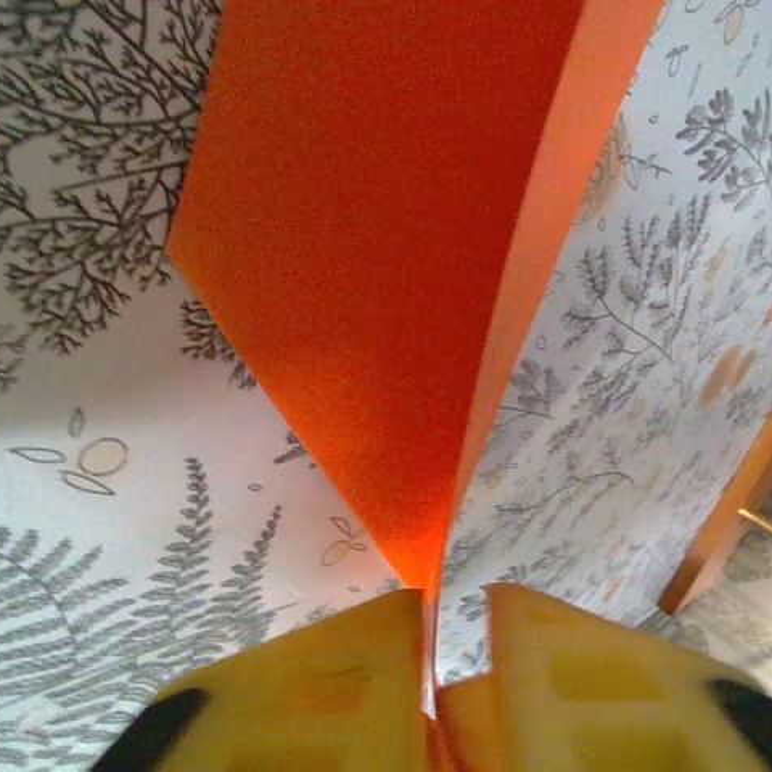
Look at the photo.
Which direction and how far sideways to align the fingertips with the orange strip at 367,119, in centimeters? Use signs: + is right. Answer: -1.1
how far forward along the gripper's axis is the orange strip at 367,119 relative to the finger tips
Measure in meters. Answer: 0.008
